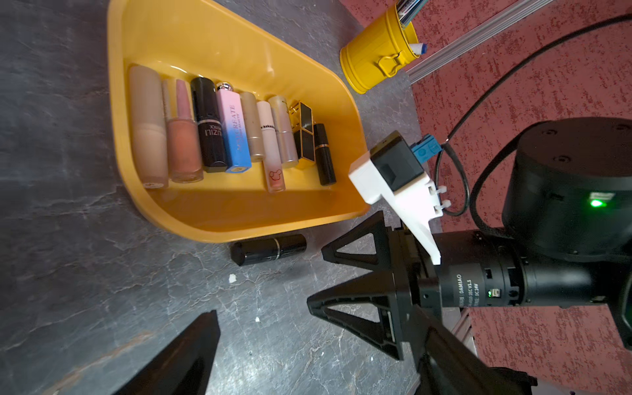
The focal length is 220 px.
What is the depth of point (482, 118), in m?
0.66
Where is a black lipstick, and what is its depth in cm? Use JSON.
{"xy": [268, 249], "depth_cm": 20.1}
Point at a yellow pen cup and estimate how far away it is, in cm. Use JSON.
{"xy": [372, 65], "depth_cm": 39.5}
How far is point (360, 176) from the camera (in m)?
0.16
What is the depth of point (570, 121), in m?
0.15
